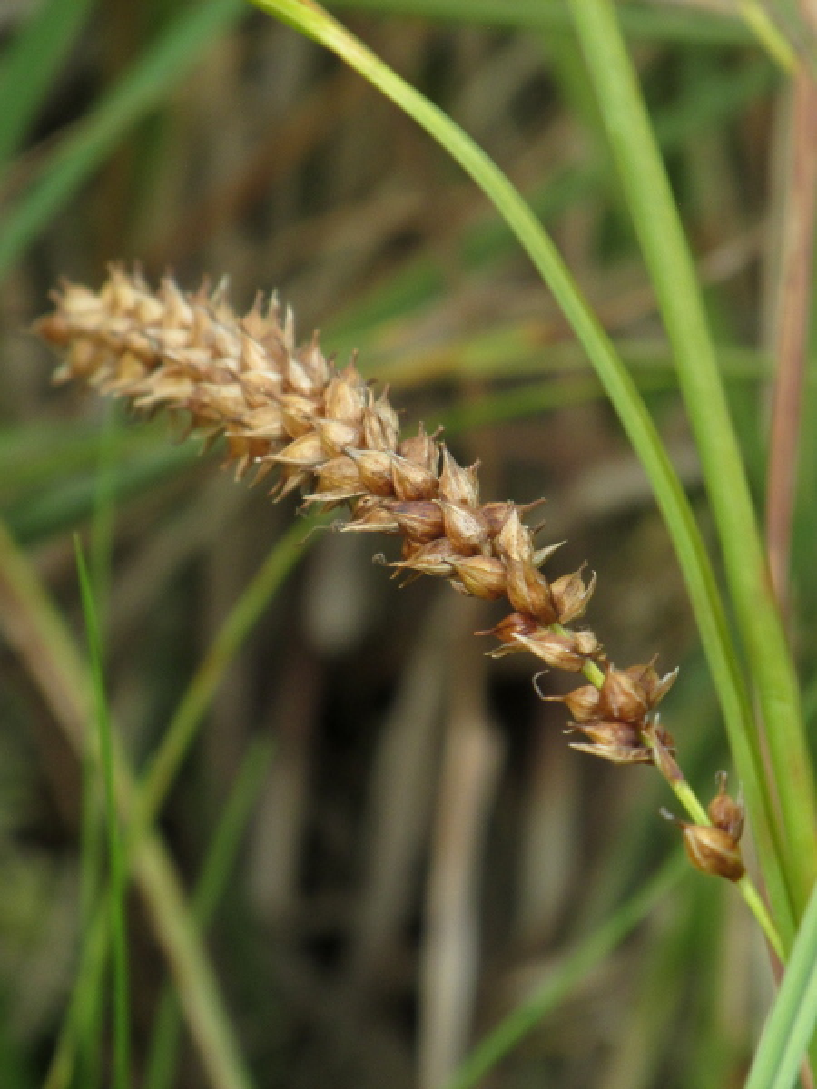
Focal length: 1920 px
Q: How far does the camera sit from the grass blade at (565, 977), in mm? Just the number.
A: 132
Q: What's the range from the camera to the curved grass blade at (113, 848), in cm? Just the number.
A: 11
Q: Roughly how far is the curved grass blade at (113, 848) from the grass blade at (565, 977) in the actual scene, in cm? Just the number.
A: 4
